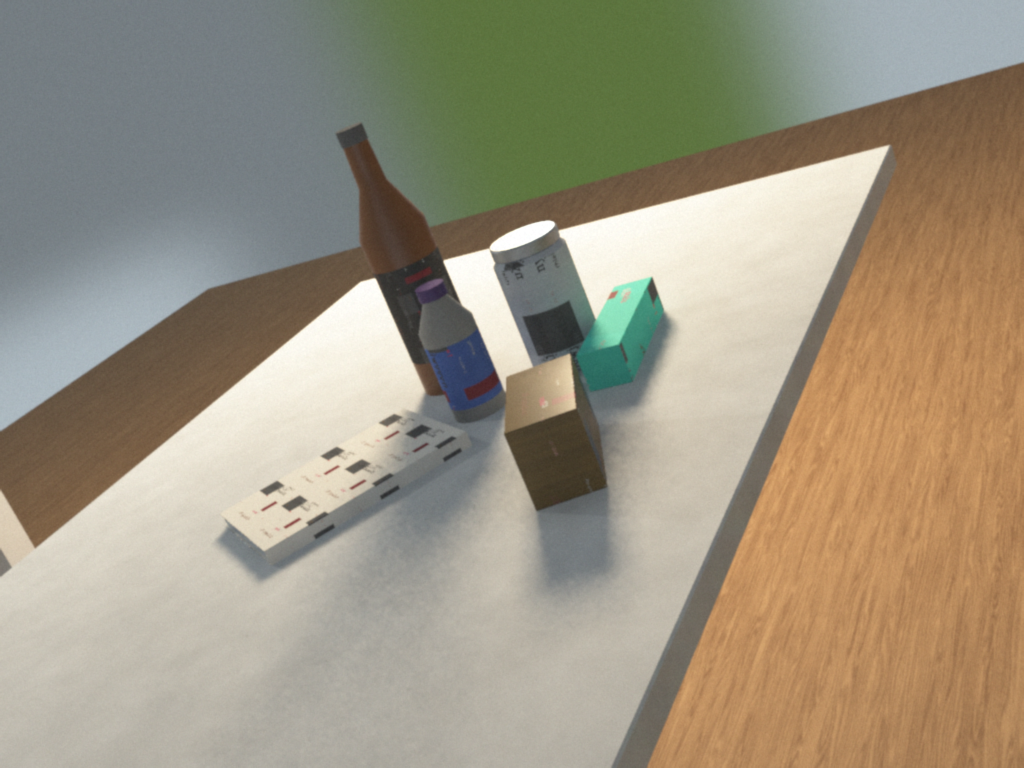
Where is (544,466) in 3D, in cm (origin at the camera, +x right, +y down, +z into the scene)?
(2.6, 6.6, 98.8)

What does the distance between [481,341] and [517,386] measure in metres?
0.176

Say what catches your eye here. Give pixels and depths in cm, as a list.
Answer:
- jar [543, 292]: 122.3 cm
- book [342, 483]: 117.9 cm

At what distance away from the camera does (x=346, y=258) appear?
662.7 centimetres

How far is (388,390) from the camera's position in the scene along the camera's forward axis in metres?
1.440

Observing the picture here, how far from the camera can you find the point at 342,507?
1130 millimetres

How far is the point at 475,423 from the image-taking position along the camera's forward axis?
1.236 m

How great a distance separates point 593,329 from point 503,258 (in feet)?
0.376

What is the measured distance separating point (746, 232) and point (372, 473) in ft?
1.899

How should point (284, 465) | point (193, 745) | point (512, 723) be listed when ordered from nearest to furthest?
1. point (512, 723)
2. point (193, 745)
3. point (284, 465)

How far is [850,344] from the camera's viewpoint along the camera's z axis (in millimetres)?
3163

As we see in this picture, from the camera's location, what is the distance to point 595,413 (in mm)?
1143

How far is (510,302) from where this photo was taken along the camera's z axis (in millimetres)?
1247

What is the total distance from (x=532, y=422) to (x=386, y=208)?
0.406m

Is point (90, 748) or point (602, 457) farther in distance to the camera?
point (602, 457)

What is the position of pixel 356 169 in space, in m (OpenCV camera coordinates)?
(-0.163, -0.225, 1.286)

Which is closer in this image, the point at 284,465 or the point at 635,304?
the point at 635,304

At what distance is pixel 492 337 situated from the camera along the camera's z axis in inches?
58.08
